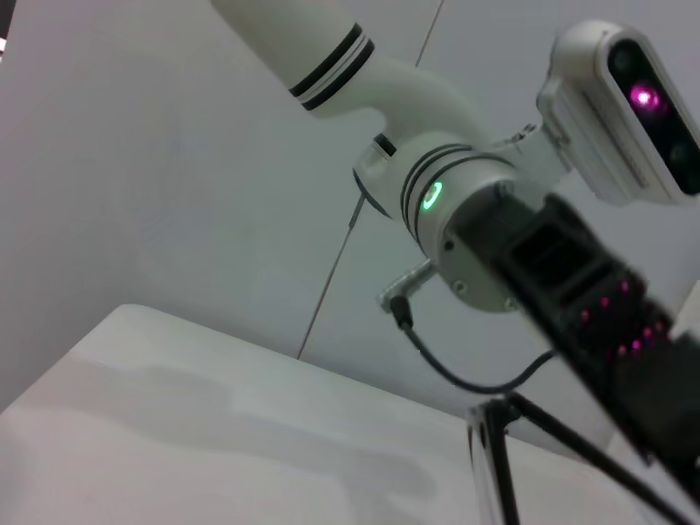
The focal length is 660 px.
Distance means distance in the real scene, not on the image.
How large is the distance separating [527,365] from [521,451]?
0.09 meters

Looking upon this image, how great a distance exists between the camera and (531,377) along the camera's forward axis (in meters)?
0.76

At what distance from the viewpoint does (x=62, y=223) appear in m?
0.70

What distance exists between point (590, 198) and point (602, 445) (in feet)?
0.95

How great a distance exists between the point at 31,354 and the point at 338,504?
41.3cm

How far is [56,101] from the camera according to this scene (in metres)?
0.67

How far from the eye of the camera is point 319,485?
527 mm

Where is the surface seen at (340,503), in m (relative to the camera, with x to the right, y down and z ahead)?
(-0.013, 0.185, 0.515)

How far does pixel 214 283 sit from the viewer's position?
2.362 feet

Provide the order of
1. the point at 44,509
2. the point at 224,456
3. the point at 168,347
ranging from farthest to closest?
the point at 168,347 → the point at 224,456 → the point at 44,509

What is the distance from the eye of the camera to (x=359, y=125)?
2.251 feet

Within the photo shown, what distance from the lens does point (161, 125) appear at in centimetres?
67.9

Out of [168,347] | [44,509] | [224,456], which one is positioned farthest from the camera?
[168,347]

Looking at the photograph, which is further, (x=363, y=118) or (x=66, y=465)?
(x=363, y=118)

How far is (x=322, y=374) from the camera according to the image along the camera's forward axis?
727 millimetres

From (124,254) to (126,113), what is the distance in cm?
14.7

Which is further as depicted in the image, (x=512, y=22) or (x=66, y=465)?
(x=512, y=22)

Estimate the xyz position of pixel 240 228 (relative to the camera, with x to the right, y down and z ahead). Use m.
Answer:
(-0.125, -0.039, 0.707)

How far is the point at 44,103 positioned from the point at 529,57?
490mm

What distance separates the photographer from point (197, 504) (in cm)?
44.9

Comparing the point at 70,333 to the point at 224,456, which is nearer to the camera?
the point at 224,456

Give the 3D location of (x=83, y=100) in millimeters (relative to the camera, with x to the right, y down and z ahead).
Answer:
(-274, -165, 670)

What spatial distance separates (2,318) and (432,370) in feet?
1.55
